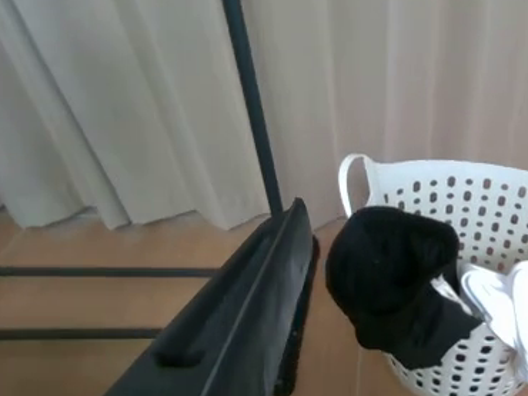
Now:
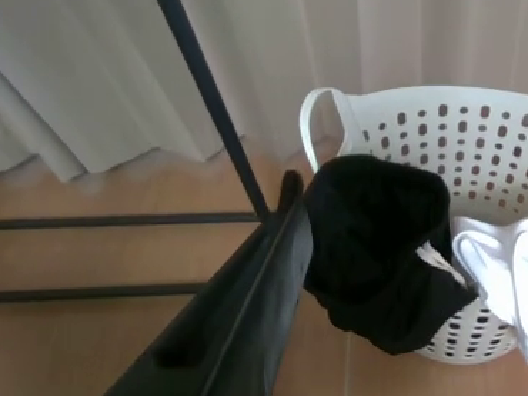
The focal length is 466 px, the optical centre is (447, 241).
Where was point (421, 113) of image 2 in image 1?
[433, 183]
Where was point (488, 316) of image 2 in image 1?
[492, 345]
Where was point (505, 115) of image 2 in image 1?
[504, 186]
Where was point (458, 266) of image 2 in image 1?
[466, 298]
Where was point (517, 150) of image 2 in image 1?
[514, 218]
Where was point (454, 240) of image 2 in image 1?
[462, 278]
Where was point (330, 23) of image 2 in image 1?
[360, 109]
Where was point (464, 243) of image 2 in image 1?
[471, 280]
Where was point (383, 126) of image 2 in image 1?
[400, 191]
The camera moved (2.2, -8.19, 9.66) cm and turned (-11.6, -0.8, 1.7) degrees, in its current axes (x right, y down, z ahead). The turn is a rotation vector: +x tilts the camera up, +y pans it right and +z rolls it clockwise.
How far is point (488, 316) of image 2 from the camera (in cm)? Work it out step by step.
Same point in image 1: (492, 345)
Lens distortion: small
With the camera's turn undone = (492, 345) rotated by (11.6, 0.8, -1.7) degrees = (499, 248)
Shift in y = 248 - 316 = -68 px
Pixels from centre = 248 - 241 = 7 px
Depth = (focal length * move down - pixels from centre * move ahead) / shift = (466 * (-8.19) - 7 * 9.66) / (-68) = (-3816.54 - 67.62) / (-68) = -3884.16 / (-68) = 57.1 cm
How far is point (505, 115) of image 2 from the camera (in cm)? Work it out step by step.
Same point in image 1: (504, 186)
Lens distortion: small
With the camera's turn undone = (504, 186) rotated by (11.6, 0.8, -1.7) degrees = (510, 85)
Shift in y = 85 - 115 = -30 px
Pixels from centre = 85 - 241 = -156 px
Depth = (focal length * move down - pixels from centre * move ahead) / shift = (466 * (-8.19) - (-156) * 9.66) / (-30) = (-3816.54 - (-1506.96)) / (-30) = -2309.58 / (-30) = 77.0 cm
